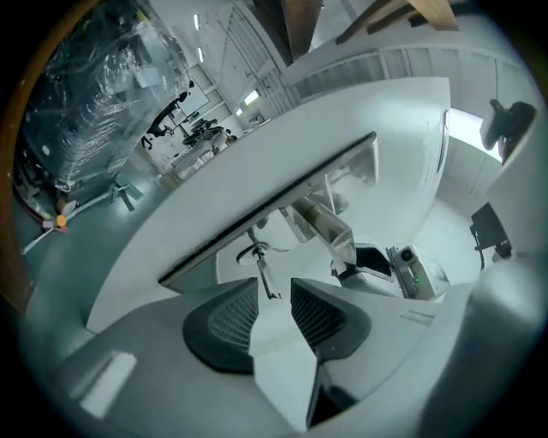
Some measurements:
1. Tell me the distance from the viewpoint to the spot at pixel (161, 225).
3.8 inches.
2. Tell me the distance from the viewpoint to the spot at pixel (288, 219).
5.1 inches.
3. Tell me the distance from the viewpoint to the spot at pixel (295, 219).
5.1 inches.
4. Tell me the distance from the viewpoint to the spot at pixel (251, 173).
4.0 inches.
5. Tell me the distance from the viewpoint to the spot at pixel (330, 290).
2.7 inches.
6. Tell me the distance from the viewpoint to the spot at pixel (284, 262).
7.1 inches.
